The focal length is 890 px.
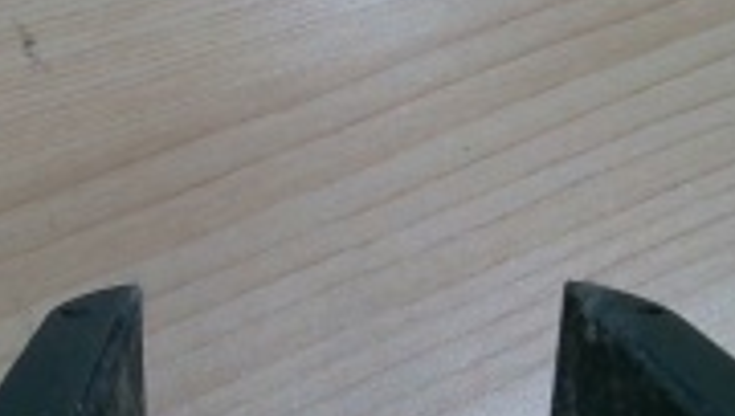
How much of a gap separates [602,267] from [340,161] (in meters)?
0.055

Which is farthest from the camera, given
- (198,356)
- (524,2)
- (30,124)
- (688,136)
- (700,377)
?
(524,2)

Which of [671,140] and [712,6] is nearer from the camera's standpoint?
[671,140]

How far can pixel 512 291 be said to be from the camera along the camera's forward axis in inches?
6.66

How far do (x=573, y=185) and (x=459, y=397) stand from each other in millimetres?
55

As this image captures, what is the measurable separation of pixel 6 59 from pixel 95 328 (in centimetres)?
12.0

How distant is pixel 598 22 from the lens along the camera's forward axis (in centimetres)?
21.8

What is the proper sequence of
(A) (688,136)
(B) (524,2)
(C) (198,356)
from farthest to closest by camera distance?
(B) (524,2), (A) (688,136), (C) (198,356)

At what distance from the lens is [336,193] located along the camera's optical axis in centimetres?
17.8

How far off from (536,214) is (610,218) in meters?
0.015

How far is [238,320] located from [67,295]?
0.032 meters

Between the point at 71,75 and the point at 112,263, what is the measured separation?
5.0 centimetres

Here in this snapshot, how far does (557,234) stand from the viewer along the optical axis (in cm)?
17.9

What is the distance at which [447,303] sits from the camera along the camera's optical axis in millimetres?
166

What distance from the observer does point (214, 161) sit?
0.587ft

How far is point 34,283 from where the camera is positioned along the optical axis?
156 mm

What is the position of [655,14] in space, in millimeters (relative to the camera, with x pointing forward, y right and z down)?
(222, 66, -44)

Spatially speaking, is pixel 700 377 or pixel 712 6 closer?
pixel 700 377

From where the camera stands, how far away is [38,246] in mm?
161

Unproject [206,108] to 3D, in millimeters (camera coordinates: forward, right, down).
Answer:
(187, -34, -21)

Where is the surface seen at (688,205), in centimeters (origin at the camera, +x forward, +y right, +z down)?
(18.8, 6.3, 0.0)

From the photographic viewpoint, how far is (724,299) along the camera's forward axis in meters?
0.174
